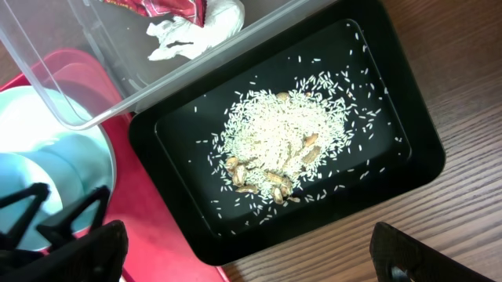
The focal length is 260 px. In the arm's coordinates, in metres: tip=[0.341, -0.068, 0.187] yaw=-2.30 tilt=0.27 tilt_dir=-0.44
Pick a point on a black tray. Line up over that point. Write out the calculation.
Black tray: pixel (168, 128)
Where the gripper would land: (263, 143)
Offset right in the image ~ -0.110 m
Offset up in the image ~ 0.015 m
Image right, in the arm's axes = (cos(yaw), sin(yaw)) = (cos(-2.30), sin(-2.30)) = (-0.666, -0.746)
Image up, in the arm's axes = (-sin(yaw), cos(yaw)) = (0.746, -0.666)
Move = offset right * image right + offset up * image up = -0.110 * (-0.666, -0.746) + 0.015 * (0.746, -0.666) = (0.084, 0.072) m
Goal = tip + move = (0.341, -0.068) + (0.084, 0.072) = (0.425, 0.004) m
Length of the move = sqrt(0.084**2 + 0.072**2) = 0.111 m
Already lined up (within 0.02 m)? 0.111 >= 0.02, so no
